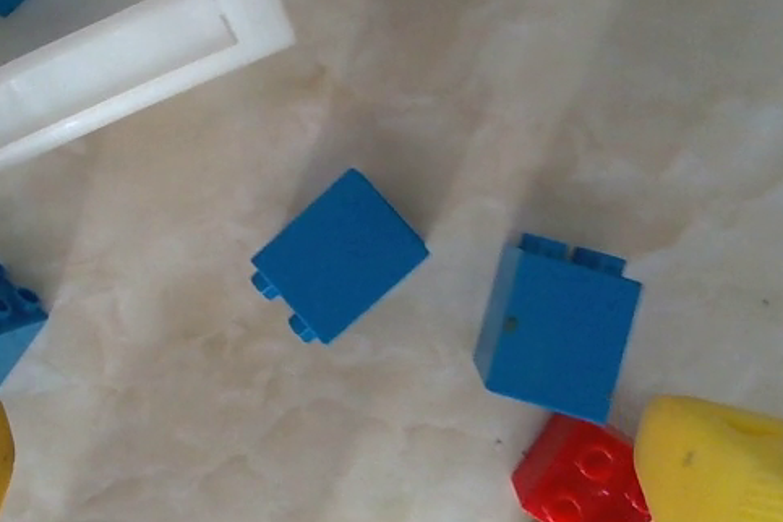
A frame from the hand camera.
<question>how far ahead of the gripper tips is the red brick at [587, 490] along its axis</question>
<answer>2.0 inches.</answer>
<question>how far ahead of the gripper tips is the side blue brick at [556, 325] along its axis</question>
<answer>2.6 inches.</answer>
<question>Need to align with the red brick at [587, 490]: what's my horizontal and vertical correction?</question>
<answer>2.9 inches to the right; 3.1 inches down.</answer>
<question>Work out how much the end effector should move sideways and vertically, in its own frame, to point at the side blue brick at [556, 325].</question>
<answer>2.4 inches to the right; 1.3 inches down.</answer>
